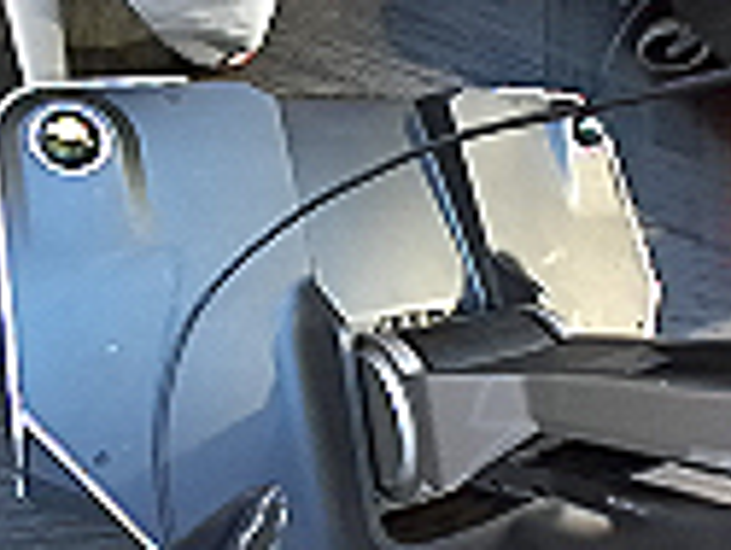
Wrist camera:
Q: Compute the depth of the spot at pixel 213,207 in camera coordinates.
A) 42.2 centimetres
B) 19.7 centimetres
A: A) 42.2 centimetres
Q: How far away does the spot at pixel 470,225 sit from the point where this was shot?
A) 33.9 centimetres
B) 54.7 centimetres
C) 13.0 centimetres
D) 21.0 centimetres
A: B) 54.7 centimetres
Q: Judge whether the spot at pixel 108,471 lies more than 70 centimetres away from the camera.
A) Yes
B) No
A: B) No
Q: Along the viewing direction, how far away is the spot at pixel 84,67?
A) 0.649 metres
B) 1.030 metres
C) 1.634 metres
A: A) 0.649 metres
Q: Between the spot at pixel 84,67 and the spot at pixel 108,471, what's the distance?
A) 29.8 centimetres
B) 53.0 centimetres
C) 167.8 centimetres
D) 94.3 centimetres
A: B) 53.0 centimetres
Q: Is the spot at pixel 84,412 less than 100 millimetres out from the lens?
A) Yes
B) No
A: B) No
